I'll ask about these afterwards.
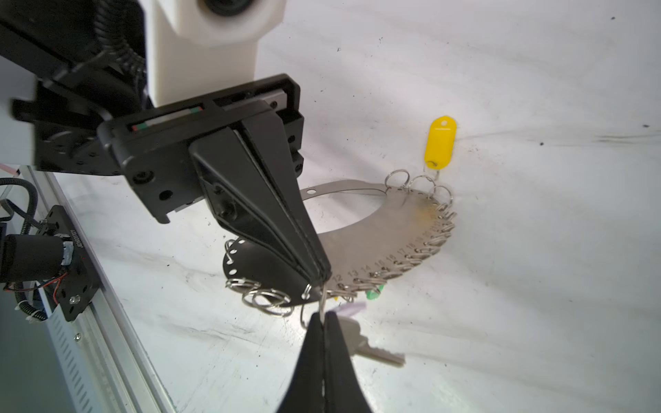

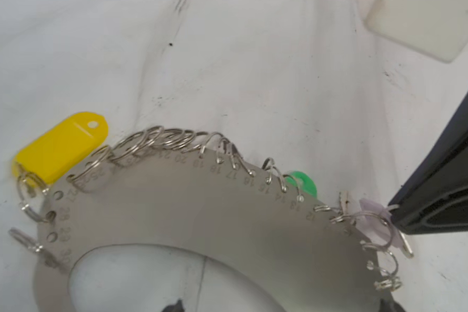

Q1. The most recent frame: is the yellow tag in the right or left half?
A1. left

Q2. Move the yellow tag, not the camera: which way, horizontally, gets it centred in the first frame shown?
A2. left

